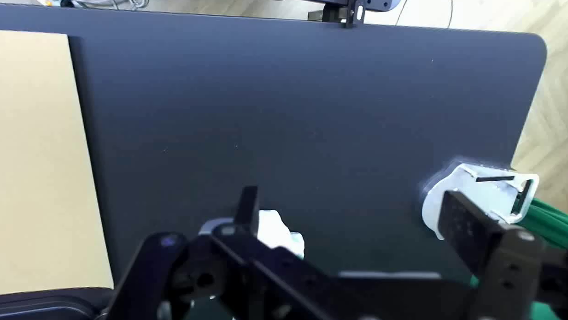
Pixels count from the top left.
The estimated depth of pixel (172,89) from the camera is 53.7 cm.
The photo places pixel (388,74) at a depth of 60.4 cm.
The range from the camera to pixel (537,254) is 10.4 cm.
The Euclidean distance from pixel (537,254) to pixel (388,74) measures 54.4 cm.
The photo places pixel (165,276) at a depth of 9.2 cm.
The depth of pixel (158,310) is 8.1 cm.
